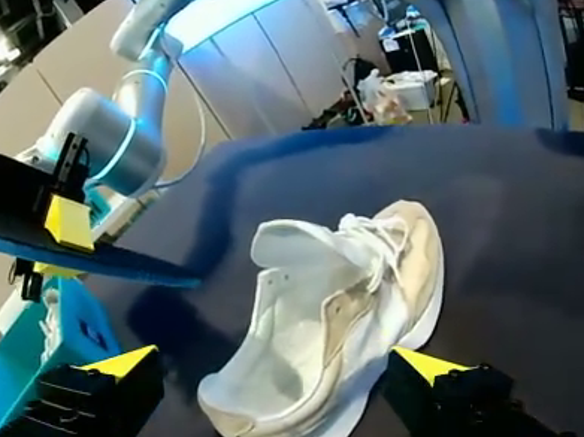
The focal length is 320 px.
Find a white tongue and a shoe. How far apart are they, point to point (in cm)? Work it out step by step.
White tongue: at (284, 243), depth: about 22.0 cm
Shoe: at (350, 293), depth: about 20.9 cm
Difference across the image: about 5.6 cm
Depth difference = 22.0 - 20.9 = 1.1 cm
Straight-line distance = sqrt(difference across the image^2 + depth difference^2) = sqrt(5.6^2 + 1.1^2) = 5.7 cm
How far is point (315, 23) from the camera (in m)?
2.423
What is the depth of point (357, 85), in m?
2.439
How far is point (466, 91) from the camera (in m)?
0.708
